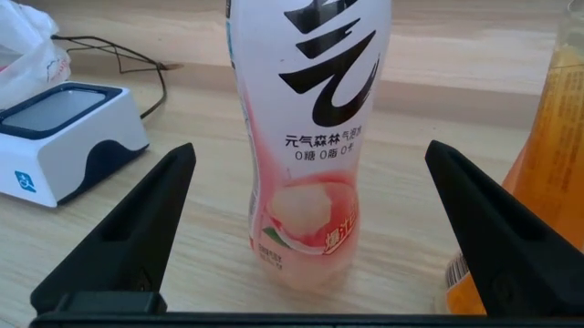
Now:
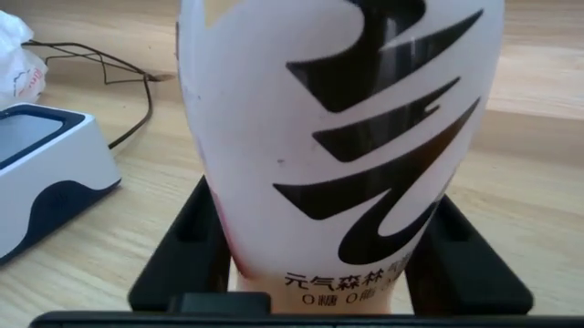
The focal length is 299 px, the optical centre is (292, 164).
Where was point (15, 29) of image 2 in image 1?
[44, 23]
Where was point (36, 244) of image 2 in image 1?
[90, 189]
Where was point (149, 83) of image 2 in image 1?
[161, 71]
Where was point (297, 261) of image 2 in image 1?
[289, 128]
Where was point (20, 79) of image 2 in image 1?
[52, 67]
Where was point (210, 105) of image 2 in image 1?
[247, 38]
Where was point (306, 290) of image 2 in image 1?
[297, 147]
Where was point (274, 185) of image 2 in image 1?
[279, 74]
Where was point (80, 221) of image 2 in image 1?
[120, 174]
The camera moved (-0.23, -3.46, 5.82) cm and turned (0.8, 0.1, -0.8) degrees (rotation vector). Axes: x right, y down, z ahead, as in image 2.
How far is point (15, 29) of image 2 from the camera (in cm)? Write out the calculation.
In image 1: (44, 23)
Lens distortion: small
With the camera's turn undone = (44, 23) rotated by (-0.8, -0.1, 0.8) degrees = (47, 24)
Shift in x = 47 − 15 = 32 px
Pixels from centre = 47 − 292 = -245 px
Depth = (focal length × move right − pixels from centre × move ahead) ÷ shift = (299 × (-0.23) − (-245) × 5.82) ÷ 32 = (-68.77 − (-1425.9)) ÷ 32 = 1357.13 ÷ 32 = 42.4 cm
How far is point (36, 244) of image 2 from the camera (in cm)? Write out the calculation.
In image 1: (90, 189)
Lens distortion: small
With the camera's turn undone = (90, 189) rotated by (-0.8, -0.1, 0.8) degrees = (89, 190)
Shift in y = 190 − 244 = -54 px
Pixels from centre = 190 − 164 = 26 px
Depth = (focal length × move down − pixels from centre × move ahead) ÷ shift = (299 × (-3.46) − 26 × 5.82) ÷ (-54) = (-1034.54 − 151.32) ÷ (-54) = -1185.86 ÷ (-54) = 22.0 cm
